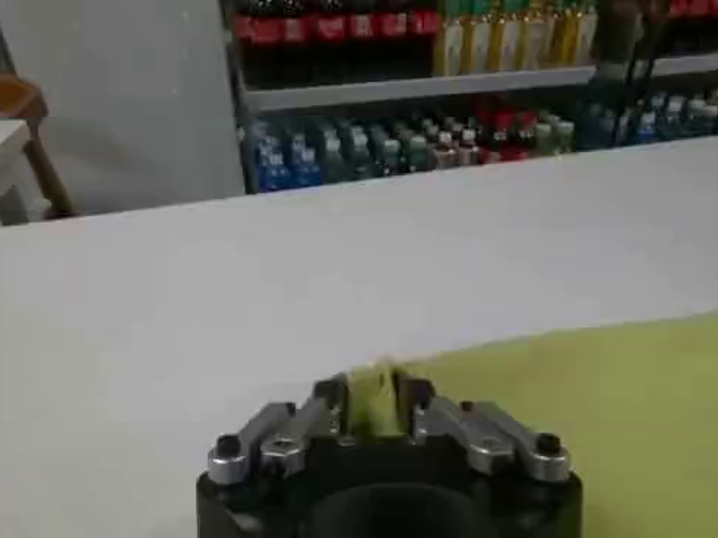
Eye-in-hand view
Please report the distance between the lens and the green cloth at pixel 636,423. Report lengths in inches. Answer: 8.2 inches
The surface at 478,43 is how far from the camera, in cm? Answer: 115.5 centimeters
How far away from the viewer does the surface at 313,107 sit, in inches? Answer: 51.7 inches
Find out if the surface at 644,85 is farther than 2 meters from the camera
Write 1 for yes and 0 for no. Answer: 0
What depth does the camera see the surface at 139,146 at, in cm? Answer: 159.3 centimeters
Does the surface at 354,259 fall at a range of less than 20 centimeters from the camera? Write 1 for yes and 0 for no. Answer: 0
